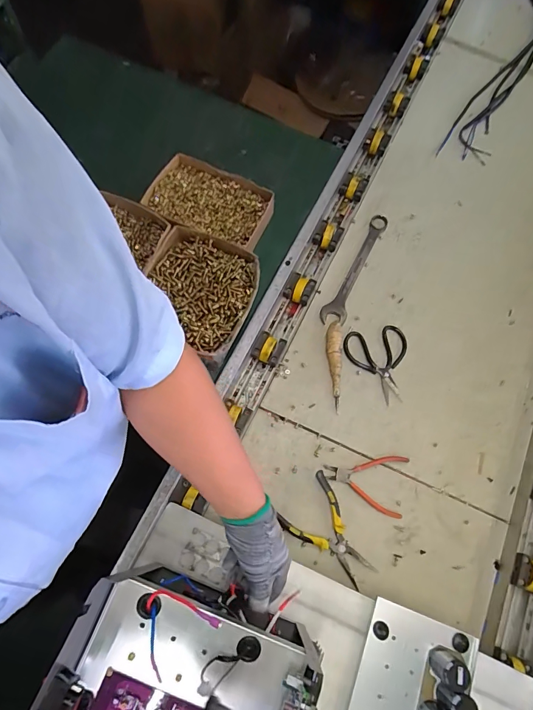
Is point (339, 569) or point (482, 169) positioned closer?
point (339, 569)

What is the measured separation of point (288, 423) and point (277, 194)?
480 mm

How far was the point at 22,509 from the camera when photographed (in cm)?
27.1

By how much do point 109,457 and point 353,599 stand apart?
1.341 feet

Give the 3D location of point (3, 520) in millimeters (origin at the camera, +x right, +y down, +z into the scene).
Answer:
(-180, 116, 254)

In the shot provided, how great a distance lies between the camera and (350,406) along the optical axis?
0.699 m

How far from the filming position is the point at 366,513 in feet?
2.041

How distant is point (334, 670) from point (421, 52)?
1.449 m

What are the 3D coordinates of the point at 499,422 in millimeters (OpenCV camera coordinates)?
(452, 135, 688)

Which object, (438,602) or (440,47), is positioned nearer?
(438,602)

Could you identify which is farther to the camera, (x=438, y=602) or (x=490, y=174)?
(x=490, y=174)

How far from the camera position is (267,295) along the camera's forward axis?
687 millimetres

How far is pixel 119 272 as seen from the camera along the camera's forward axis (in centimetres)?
27.9

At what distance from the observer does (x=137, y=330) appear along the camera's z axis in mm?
306

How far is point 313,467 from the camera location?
651mm

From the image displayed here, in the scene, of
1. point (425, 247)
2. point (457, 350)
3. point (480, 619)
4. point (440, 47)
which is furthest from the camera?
point (440, 47)

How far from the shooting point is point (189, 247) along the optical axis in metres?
0.684

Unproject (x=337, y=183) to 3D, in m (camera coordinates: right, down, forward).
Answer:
(0.157, -0.361, 0.837)

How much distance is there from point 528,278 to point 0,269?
985 mm

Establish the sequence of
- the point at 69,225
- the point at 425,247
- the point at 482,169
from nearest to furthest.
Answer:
the point at 69,225
the point at 425,247
the point at 482,169

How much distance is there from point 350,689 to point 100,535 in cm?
86.9

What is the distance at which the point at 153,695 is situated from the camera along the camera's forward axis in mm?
365

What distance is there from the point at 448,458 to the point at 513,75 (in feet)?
3.991
